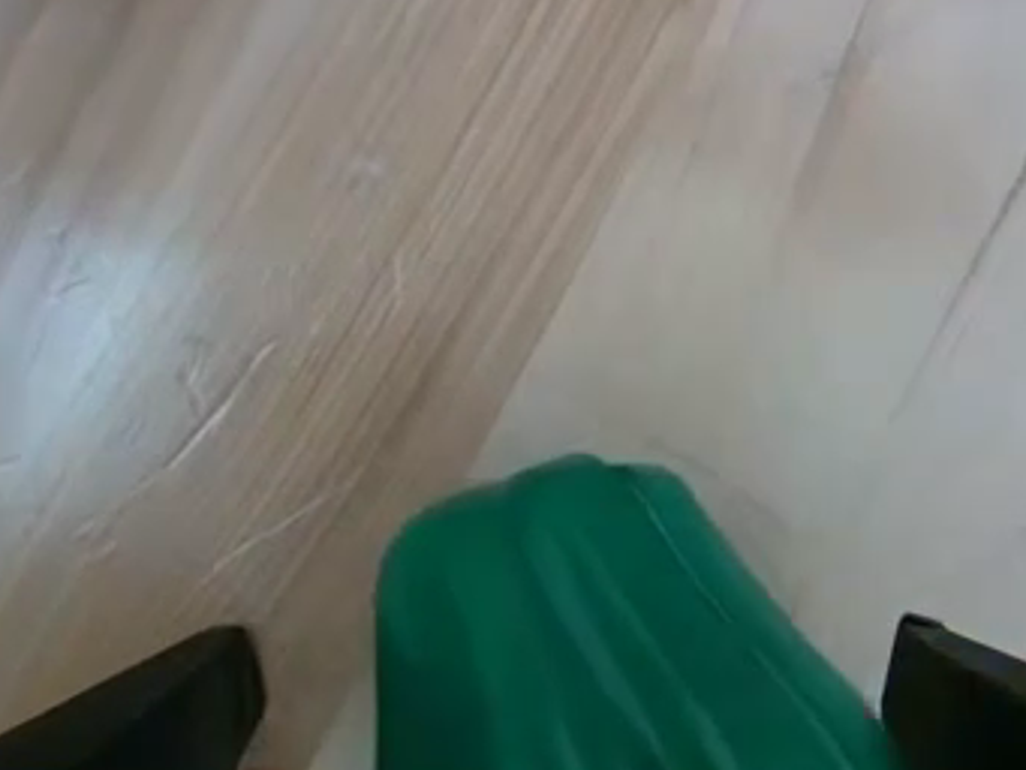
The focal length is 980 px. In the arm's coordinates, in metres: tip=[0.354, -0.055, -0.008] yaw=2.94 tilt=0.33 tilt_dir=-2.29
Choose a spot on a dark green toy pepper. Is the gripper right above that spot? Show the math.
Dark green toy pepper: at (651, 744)
Where the gripper would land: (554, 670)
Gap right in the picture ≈ 0.001 m
Gap up in the picture ≈ 0.000 m
Picture right, in the arm's axes = (cos(yaw), sin(yaw)) = (cos(2.94), sin(2.94)) = (-0.980, 0.200)
Picture up, in the arm's axes = (-sin(yaw), cos(yaw)) = (-0.200, -0.980)
Move = gap right × picture right + gap up × picture up = 0.001 × (-0.980, 0.200) + 0.000 × (-0.200, -0.980) = (-0.001, 0.000) m
New position = tip + move = (0.354, -0.055) + (-0.001, 0.000) = (0.353, -0.055) m
Length of the move = √((-0.001)² + 0.000²) = 0.001 m
Lined up (within 0.02 m)? 0.001 < 0.02, so yes
